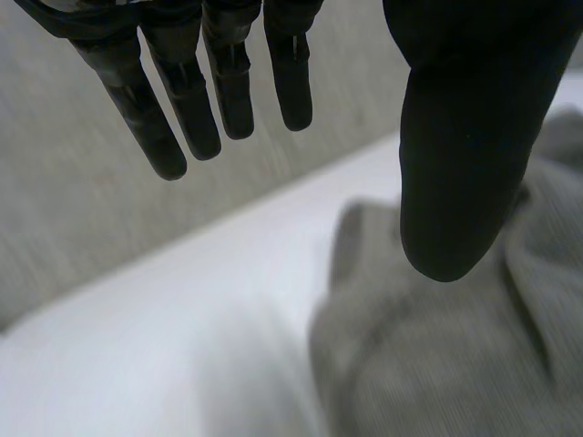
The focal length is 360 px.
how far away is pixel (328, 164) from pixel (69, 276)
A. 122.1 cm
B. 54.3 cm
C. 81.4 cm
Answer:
B
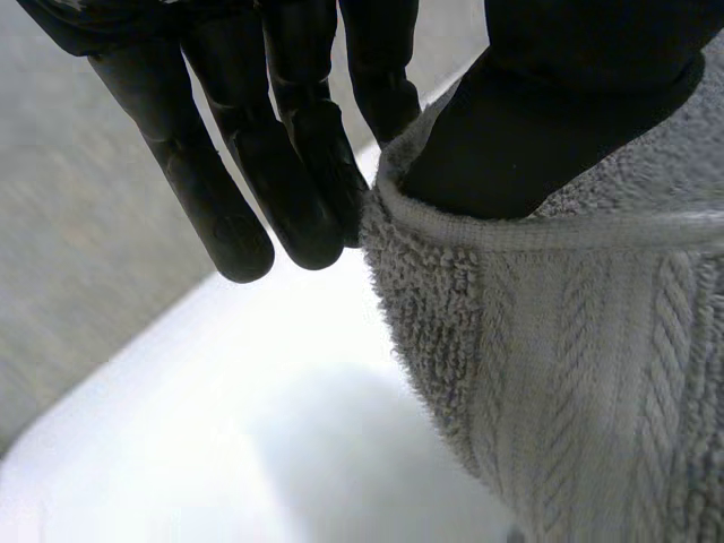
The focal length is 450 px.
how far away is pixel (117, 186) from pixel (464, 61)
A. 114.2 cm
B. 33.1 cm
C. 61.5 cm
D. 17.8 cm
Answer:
C
